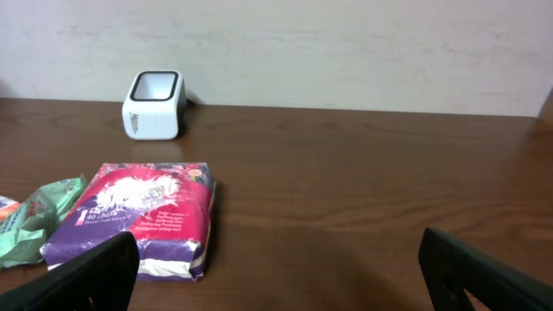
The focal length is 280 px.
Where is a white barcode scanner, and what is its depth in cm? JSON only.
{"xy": [154, 104], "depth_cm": 45.1}
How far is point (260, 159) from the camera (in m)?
0.436
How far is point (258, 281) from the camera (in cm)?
26.0
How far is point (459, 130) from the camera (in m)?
0.543
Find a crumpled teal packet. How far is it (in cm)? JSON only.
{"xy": [34, 219], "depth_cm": 26.2}
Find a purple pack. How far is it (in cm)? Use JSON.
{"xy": [143, 217], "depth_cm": 24.3}
